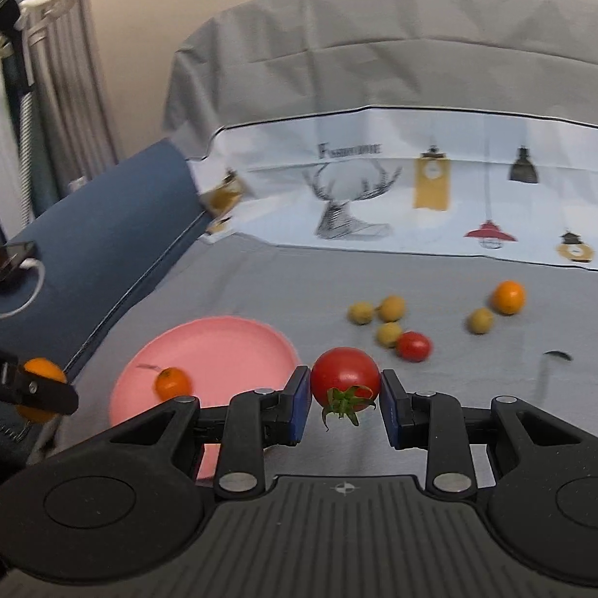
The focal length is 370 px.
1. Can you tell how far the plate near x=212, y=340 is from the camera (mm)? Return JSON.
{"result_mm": 387}
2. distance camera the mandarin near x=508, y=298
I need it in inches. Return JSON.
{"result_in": 15.1}
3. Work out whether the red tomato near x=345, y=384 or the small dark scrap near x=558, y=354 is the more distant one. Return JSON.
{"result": "small dark scrap"}
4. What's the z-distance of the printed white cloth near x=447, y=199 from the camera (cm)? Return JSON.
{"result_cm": 59.4}
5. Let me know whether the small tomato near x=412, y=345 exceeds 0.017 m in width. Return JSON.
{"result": true}
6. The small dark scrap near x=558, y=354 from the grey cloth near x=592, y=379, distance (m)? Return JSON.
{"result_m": 0.049}
